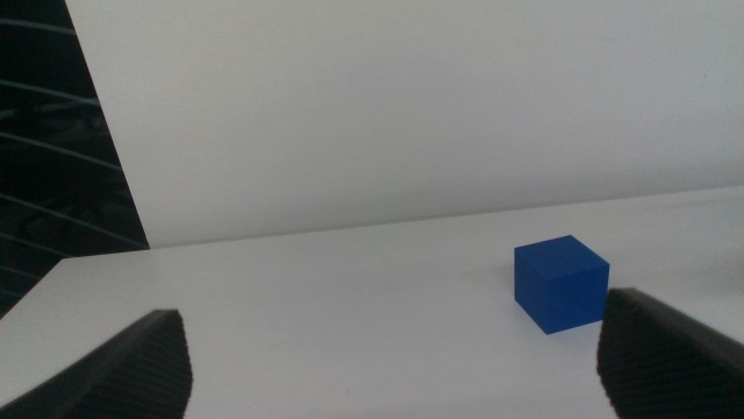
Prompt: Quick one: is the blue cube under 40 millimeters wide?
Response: No

